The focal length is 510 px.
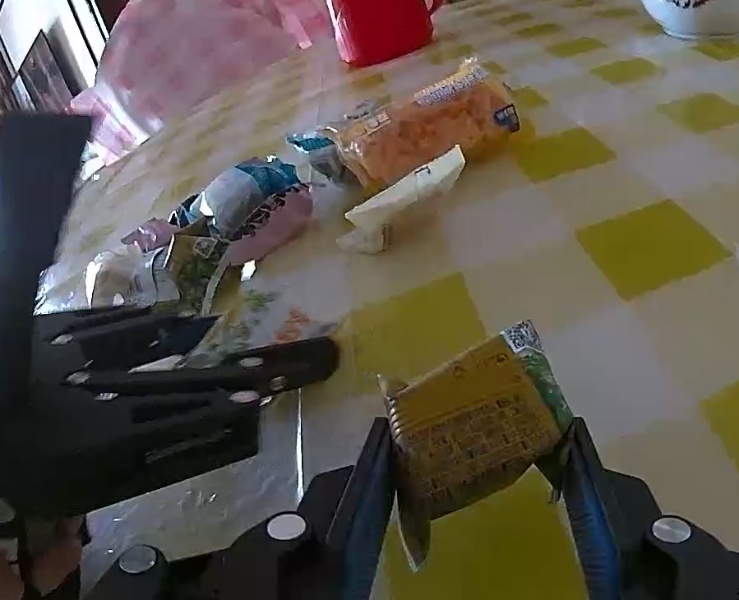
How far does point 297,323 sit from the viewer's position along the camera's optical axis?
0.717ft

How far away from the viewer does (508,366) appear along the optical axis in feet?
0.37

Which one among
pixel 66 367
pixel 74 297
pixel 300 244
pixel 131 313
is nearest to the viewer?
pixel 66 367

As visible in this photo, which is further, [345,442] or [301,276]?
[301,276]

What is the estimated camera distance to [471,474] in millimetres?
100

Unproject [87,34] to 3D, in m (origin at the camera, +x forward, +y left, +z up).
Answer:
(2.316, 1.723, 1.488)

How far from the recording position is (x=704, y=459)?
0.12m

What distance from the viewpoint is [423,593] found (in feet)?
0.43

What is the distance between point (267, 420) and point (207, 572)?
135mm

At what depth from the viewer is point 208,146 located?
2.050 ft

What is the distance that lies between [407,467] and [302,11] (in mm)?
1471

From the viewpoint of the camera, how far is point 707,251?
18.4 centimetres

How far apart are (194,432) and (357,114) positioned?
1.229ft

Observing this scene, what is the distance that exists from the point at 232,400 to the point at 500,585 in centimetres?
9.7

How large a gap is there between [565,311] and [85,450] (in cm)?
17.7

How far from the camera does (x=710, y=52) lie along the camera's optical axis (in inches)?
13.72

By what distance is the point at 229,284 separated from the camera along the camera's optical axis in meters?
0.31

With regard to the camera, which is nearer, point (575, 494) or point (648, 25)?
point (575, 494)

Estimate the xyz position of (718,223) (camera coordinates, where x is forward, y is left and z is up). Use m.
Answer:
(0.193, -0.160, 0.037)

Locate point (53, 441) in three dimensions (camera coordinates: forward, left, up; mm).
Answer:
(111, 86, -36)

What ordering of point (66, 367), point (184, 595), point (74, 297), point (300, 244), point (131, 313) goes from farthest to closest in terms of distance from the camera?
point (74, 297)
point (300, 244)
point (131, 313)
point (66, 367)
point (184, 595)

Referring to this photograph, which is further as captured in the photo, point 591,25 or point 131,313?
point 591,25

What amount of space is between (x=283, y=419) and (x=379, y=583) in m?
0.09
